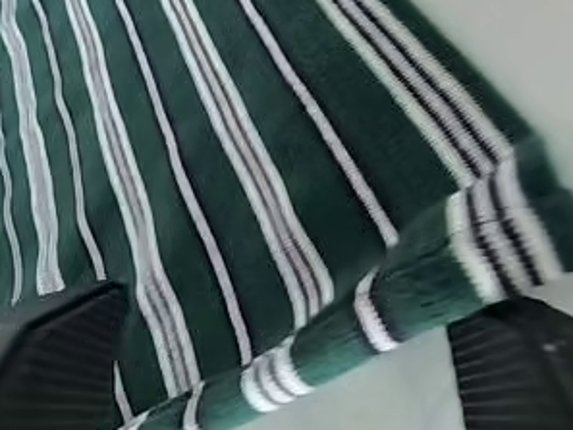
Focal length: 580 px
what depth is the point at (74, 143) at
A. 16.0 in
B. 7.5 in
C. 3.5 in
B

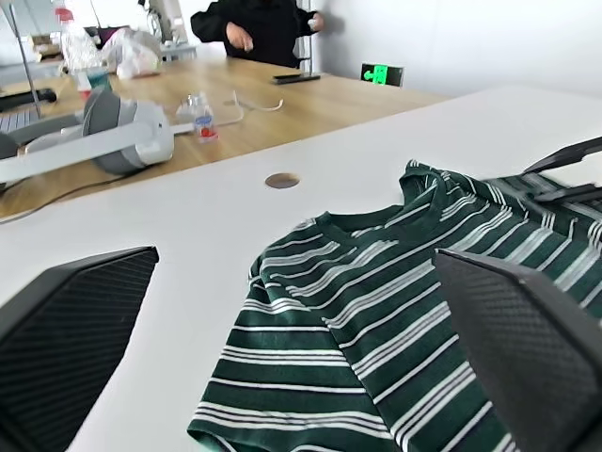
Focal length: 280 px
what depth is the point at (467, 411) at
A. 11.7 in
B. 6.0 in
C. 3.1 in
B

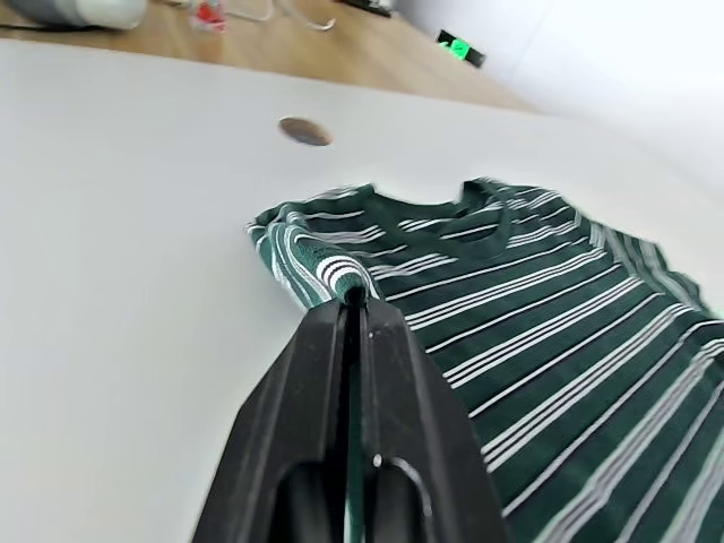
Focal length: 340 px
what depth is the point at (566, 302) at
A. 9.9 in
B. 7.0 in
A

